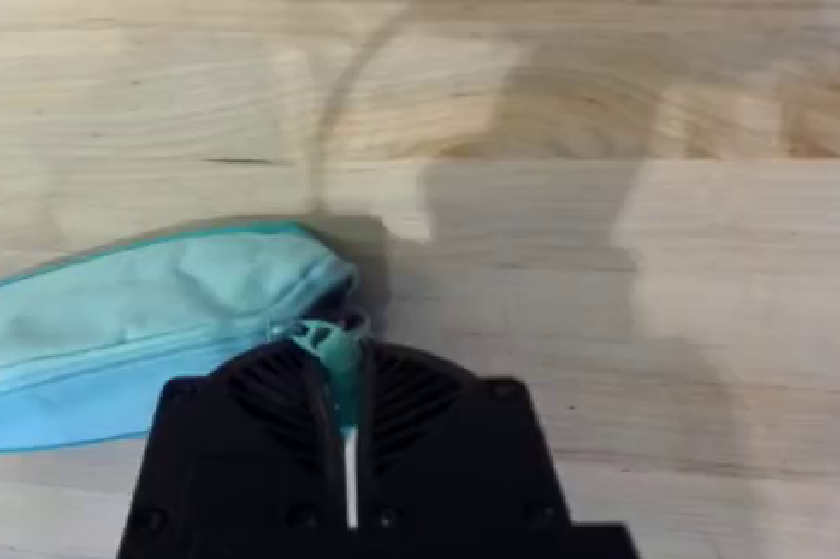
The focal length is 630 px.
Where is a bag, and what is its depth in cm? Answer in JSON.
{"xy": [112, 351], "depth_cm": 23.5}
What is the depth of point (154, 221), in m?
0.298
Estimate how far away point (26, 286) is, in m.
0.273
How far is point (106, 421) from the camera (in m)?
0.258
